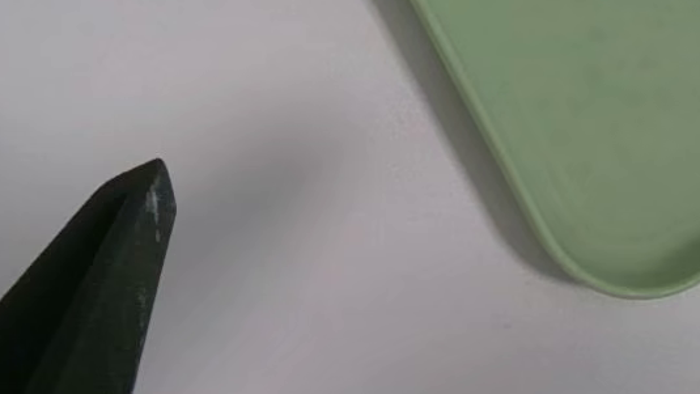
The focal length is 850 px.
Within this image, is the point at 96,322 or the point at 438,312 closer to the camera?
the point at 96,322

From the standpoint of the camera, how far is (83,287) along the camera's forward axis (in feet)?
0.302

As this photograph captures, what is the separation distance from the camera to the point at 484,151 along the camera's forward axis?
0.745 feet

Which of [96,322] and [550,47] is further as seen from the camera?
[550,47]

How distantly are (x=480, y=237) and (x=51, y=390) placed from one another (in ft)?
0.533

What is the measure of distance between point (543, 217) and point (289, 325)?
7.4 centimetres

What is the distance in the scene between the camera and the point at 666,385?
9.38 inches

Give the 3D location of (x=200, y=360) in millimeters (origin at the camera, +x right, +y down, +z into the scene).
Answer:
(-38, 43, 224)

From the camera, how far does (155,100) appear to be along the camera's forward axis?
0.712 ft

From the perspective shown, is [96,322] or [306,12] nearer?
[96,322]

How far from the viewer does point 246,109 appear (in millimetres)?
219

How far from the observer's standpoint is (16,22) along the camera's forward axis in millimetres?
212

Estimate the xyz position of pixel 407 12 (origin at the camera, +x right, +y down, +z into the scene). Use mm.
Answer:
(16, -48, 222)

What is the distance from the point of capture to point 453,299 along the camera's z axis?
0.752 feet

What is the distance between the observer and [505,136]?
0.224 metres

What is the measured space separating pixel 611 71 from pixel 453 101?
45 mm

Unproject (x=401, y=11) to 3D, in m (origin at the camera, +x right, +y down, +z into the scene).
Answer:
(0.014, -0.048, 0.221)

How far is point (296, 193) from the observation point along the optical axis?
0.730ft

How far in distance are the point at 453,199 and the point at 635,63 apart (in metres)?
0.063

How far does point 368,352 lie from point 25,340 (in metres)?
0.151

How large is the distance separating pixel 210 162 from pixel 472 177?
0.227ft
